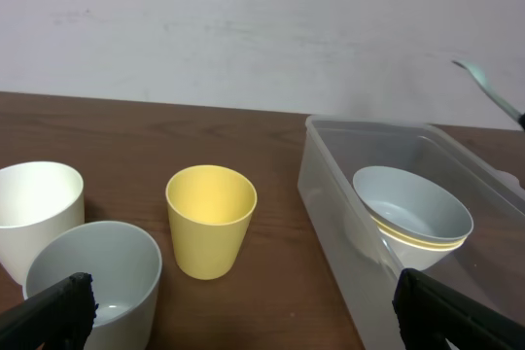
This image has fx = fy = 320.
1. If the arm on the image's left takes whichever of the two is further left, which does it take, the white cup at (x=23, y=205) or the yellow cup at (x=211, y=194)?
the white cup
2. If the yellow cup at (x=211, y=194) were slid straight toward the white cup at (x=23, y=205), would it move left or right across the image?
left
